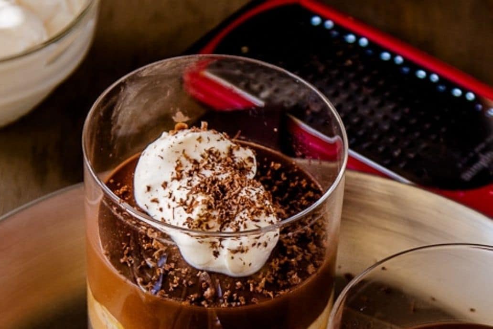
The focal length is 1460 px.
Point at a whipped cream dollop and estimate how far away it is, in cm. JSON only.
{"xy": [208, 199], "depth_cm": 44.4}
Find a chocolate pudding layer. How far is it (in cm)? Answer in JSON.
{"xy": [209, 295], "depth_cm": 43.5}
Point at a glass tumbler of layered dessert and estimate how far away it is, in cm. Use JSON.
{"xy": [212, 239], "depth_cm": 42.4}
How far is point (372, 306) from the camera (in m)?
0.443
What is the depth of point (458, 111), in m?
0.603
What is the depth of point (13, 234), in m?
0.527
